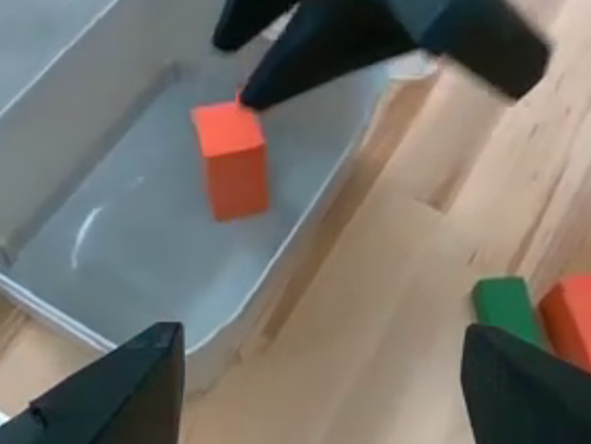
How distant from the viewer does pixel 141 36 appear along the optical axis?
36.8 centimetres

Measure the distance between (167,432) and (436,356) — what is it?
0.837 feet

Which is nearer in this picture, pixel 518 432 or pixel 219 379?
pixel 518 432

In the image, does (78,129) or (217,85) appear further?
(217,85)

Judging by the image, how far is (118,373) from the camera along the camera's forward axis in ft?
0.27

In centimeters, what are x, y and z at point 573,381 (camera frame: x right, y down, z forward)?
(3.5, 2.0, 8.5)

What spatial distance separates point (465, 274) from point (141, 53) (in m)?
0.21

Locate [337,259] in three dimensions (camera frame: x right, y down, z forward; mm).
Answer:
(22, 20, 356)

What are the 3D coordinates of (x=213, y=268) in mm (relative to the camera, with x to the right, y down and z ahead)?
(-42, 24, 347)

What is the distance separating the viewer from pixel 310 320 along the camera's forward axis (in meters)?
0.34

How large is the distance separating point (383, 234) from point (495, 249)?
0.193 feet

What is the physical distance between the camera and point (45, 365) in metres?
0.32

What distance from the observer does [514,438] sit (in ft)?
0.30

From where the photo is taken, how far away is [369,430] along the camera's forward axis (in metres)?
0.31

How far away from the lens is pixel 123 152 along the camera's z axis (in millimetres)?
380

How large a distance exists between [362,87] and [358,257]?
0.09m

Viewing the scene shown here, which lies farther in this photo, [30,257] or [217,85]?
[217,85]

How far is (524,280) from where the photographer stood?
339 millimetres

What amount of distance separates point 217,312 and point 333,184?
0.279 ft

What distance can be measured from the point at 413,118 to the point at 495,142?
49 mm

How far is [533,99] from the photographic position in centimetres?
41.7

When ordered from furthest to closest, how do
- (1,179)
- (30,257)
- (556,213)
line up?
(556,213)
(30,257)
(1,179)

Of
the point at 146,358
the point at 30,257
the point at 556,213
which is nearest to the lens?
the point at 146,358
